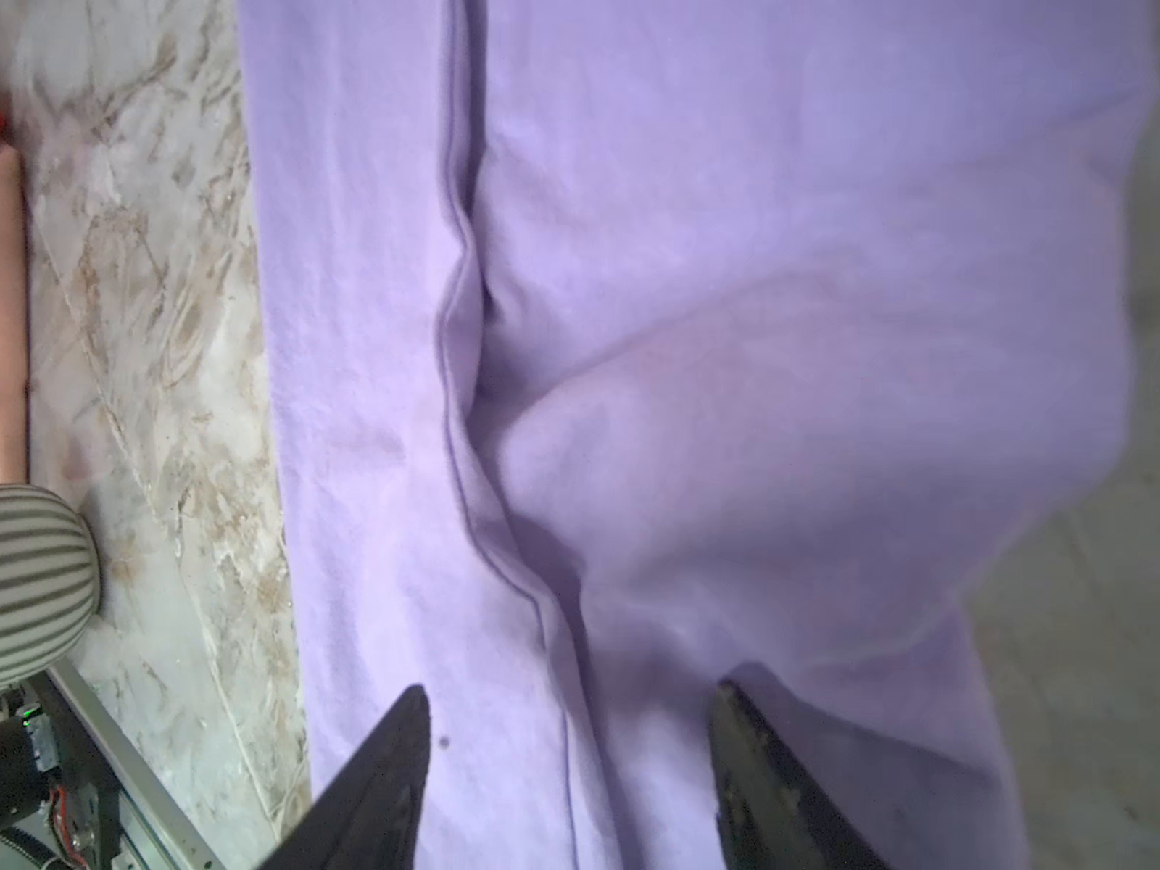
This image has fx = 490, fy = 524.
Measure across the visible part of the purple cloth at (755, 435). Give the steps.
Actual size ≈ 19.7 cm
Edges: (276, 435), (1124, 435)
Size in pixels = 1124 − 276 = 848 px
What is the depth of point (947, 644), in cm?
7.6
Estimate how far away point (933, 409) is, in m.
0.074
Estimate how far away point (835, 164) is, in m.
0.077
